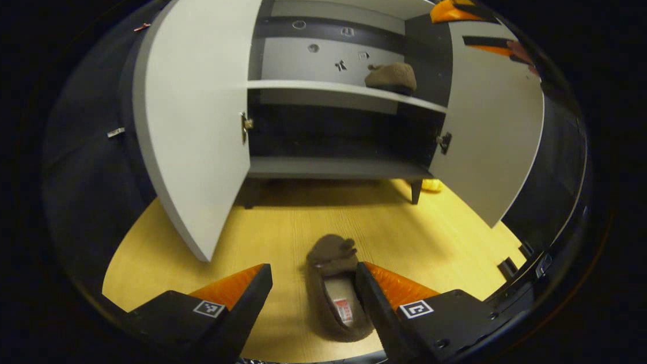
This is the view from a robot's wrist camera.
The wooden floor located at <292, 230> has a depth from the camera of 37.9 cm.
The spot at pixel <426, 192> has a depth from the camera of 56.8 cm.
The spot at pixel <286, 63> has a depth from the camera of 46.2 cm.
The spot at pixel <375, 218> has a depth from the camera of 43.4 cm.
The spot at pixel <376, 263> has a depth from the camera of 31.5 cm.
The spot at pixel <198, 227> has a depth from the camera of 15.9 cm.
